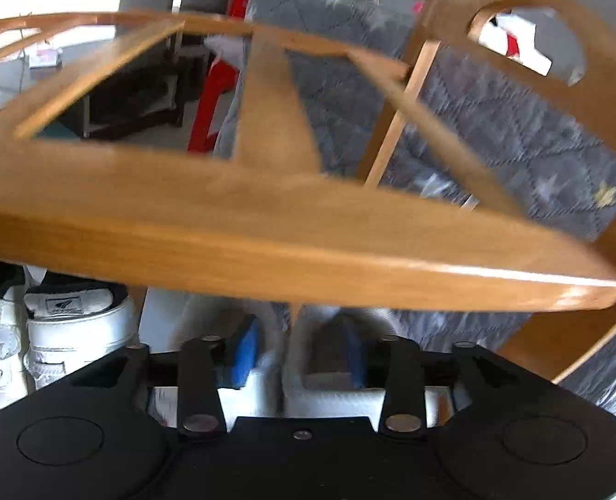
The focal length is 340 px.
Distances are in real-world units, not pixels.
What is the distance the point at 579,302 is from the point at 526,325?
0.056 m

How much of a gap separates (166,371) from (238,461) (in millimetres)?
39

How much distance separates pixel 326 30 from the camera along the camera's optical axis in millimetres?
266

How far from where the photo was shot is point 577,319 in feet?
0.295

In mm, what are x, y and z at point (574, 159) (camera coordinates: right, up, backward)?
(207, 68, -201)

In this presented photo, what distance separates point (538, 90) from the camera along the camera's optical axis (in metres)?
0.111

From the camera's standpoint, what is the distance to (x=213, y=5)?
121.4cm

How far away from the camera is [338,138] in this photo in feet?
1.030

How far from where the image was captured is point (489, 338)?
320 millimetres

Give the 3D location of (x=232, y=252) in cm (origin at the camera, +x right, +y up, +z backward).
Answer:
(-0.9, 0.0, -4.0)

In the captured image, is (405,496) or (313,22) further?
(313,22)

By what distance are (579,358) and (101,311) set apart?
19.3cm

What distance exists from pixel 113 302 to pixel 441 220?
0.479ft

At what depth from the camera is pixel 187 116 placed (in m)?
1.271

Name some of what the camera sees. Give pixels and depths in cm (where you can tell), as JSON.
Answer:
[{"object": "bamboo rack shelf", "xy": [255, 226], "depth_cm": 4.1}, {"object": "small white strap sneakers", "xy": [302, 347]}]

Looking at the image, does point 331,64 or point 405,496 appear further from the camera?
point 331,64

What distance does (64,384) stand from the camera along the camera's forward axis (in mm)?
58
